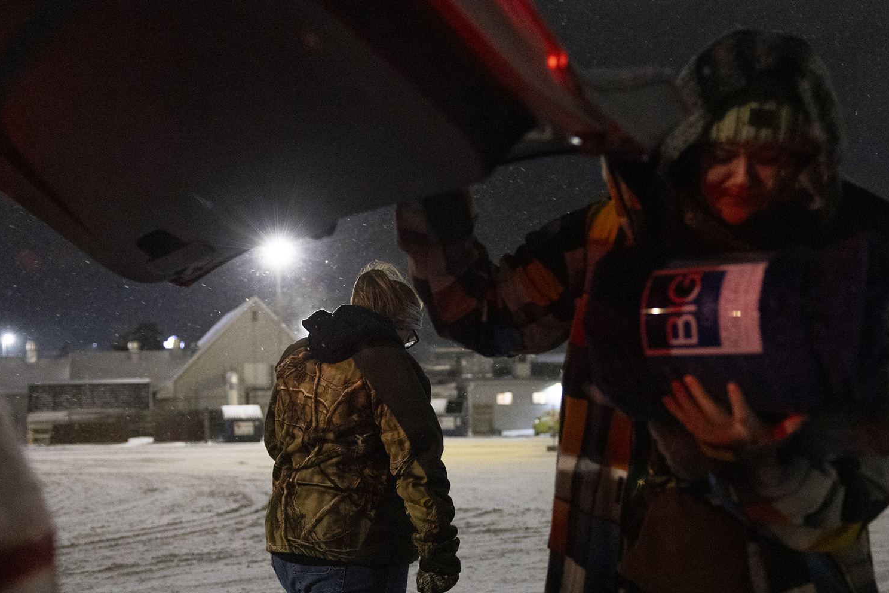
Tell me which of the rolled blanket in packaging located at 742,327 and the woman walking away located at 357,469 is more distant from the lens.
The woman walking away is farther.
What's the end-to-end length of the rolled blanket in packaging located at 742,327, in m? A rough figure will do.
I'd guess 0.41m.
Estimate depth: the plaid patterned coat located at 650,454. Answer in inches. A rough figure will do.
I'd estimate 65in.
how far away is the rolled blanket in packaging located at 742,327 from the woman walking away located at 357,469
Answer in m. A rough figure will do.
Approximately 1.41m.
